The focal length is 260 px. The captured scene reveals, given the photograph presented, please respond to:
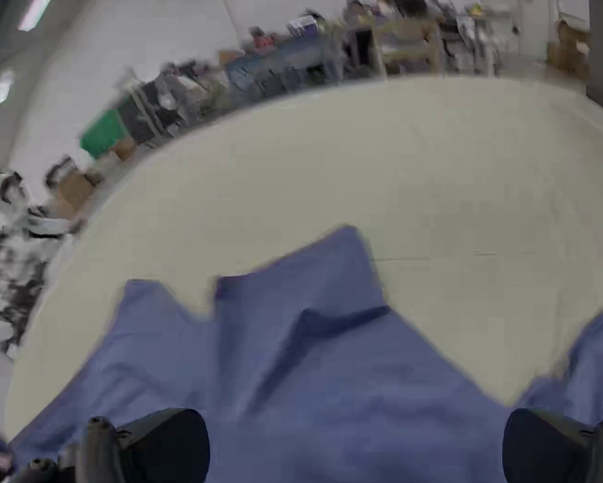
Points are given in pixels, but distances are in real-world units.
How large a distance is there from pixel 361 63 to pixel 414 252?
3.974 metres

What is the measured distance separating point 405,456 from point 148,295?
394 mm

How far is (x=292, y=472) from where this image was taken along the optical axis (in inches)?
5.73

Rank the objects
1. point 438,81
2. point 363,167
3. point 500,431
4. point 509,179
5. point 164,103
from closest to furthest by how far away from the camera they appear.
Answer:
point 500,431
point 509,179
point 363,167
point 438,81
point 164,103

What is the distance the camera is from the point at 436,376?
0.156 metres

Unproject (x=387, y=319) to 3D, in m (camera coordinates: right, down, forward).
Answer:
(0.071, 0.064, 0.204)

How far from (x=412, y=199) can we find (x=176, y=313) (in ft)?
1.059

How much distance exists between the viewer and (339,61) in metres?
2.576

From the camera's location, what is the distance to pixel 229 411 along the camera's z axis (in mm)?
199

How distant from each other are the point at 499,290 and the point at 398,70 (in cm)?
304.9

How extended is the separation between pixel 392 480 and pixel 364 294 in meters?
0.152

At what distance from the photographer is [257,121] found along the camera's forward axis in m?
0.777

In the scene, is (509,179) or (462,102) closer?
(509,179)

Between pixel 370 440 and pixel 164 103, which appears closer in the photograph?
pixel 370 440

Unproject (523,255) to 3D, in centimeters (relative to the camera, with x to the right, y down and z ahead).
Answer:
(20.8, 0.4, 19.0)

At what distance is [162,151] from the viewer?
117.5 cm

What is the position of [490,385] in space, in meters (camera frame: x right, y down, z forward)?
(0.132, 0.099, 0.134)

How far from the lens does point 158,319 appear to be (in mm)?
319

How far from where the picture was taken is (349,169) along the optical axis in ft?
1.266

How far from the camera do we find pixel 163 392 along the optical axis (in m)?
0.240

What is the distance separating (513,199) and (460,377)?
0.221 metres

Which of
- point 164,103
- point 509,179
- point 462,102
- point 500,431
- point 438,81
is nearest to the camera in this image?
point 500,431
